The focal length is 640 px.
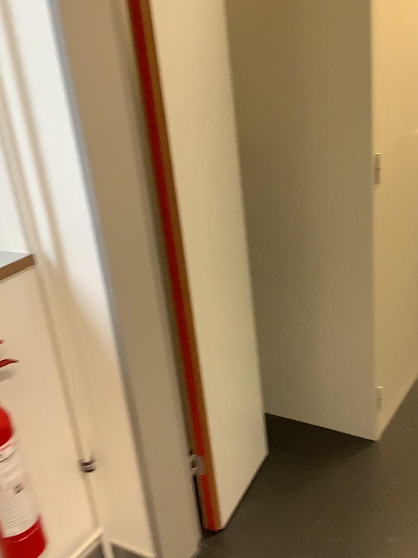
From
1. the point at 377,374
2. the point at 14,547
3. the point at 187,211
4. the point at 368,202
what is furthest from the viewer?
the point at 377,374

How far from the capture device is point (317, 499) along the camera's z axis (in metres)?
2.01

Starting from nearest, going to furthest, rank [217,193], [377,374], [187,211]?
[187,211]
[217,193]
[377,374]

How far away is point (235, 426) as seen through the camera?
2012 mm

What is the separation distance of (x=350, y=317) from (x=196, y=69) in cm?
97

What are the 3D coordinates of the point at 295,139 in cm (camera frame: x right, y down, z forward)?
(27, -43, 200)

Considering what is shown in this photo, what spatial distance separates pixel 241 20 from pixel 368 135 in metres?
0.52

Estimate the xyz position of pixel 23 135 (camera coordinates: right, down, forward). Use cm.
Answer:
(-41, -31, 141)

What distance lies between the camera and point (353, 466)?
2142 millimetres

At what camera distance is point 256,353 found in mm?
2358

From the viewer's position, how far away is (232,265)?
1941 millimetres

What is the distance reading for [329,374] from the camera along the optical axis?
2.26 meters

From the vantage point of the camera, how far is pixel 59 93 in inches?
51.4

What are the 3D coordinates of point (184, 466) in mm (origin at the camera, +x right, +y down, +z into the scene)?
(-71, 533, 1817)

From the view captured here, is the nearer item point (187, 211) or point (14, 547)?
point (14, 547)

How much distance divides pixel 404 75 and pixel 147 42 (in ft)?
3.28

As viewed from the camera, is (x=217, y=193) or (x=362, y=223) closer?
(x=217, y=193)

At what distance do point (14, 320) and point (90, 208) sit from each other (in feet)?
1.12

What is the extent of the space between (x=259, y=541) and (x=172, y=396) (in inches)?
21.2

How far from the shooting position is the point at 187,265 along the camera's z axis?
1654 millimetres

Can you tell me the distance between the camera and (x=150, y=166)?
153 cm

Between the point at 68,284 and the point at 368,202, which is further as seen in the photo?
the point at 368,202

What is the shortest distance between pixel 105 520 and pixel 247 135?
4.12ft
